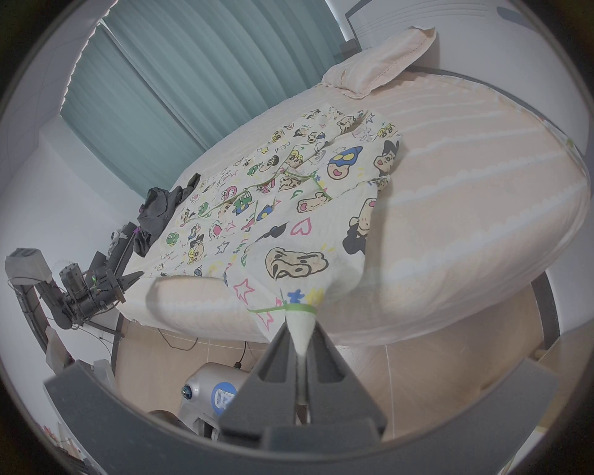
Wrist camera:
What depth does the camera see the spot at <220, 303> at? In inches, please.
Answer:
approximately 8.0 inches
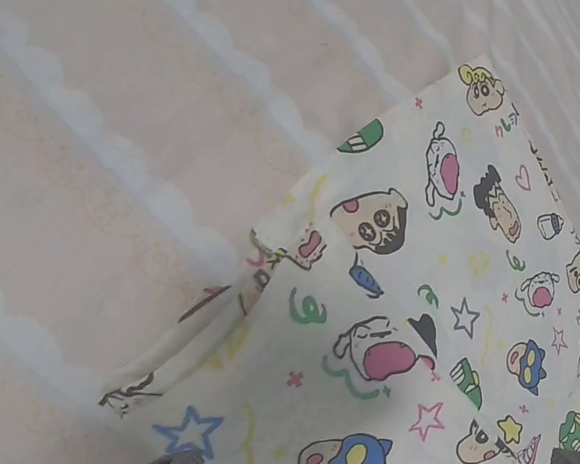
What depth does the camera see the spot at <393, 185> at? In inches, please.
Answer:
approximately 8.2 inches
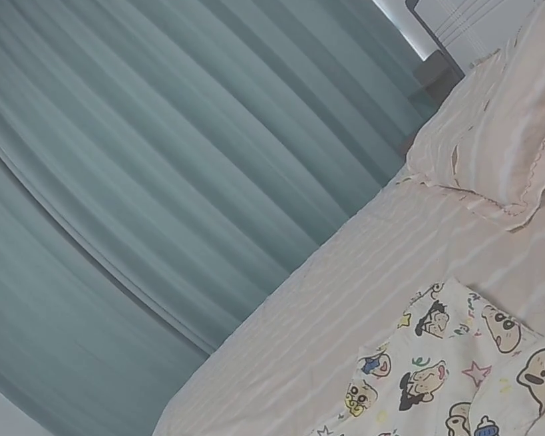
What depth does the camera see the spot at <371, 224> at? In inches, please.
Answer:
approximately 36.8 inches
